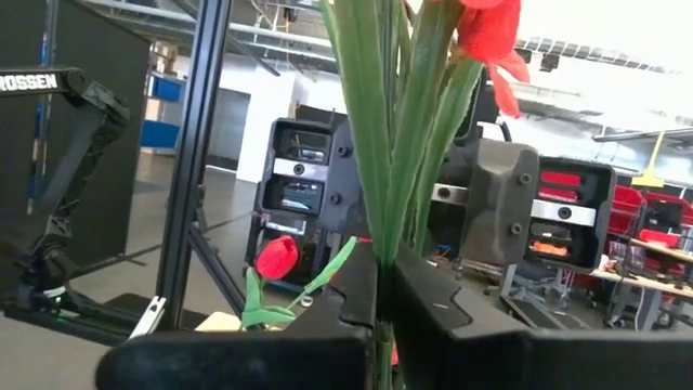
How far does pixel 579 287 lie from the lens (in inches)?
154.12

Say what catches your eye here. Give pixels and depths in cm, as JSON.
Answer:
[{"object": "stems", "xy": [381, 244], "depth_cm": 9.2}, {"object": "red bloom", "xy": [484, 31], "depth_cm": 8.8}]

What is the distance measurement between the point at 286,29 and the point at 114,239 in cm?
343.5

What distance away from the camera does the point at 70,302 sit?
615mm

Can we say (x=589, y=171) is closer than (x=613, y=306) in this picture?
Yes

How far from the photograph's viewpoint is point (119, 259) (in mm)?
2727

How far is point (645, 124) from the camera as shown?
13.526 ft

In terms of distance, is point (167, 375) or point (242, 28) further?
point (242, 28)

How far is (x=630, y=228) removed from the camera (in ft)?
11.913

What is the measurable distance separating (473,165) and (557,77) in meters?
4.850

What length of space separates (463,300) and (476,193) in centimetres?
11.1

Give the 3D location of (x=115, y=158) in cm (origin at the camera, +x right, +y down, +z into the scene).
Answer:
(-166.6, -27.4, 248.1)

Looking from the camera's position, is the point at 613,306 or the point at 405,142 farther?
the point at 613,306

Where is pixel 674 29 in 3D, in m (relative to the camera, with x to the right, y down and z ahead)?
(3.304, -1.696, 3.526)

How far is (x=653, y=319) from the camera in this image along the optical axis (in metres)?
2.958

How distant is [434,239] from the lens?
189 millimetres

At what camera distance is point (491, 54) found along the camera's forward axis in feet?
0.299

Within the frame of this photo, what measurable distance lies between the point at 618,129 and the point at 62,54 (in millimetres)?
5390
